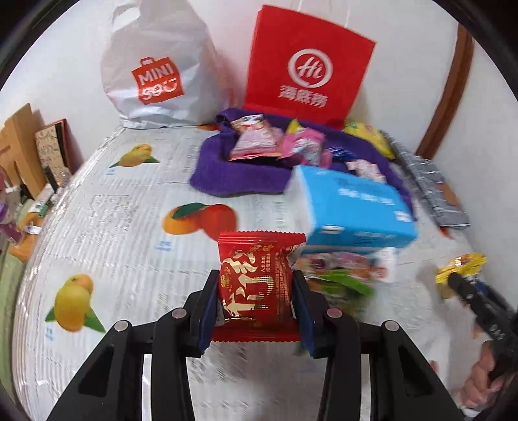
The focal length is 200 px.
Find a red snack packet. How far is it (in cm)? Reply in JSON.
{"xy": [254, 287], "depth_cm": 9.6}
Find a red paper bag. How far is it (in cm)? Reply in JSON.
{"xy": [308, 64], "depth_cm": 27.6}
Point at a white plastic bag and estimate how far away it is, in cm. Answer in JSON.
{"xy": [161, 73], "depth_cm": 24.3}
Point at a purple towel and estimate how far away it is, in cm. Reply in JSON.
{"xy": [216, 176], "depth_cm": 22.4}
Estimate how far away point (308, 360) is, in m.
0.132
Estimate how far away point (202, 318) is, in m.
0.073
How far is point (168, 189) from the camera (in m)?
0.231
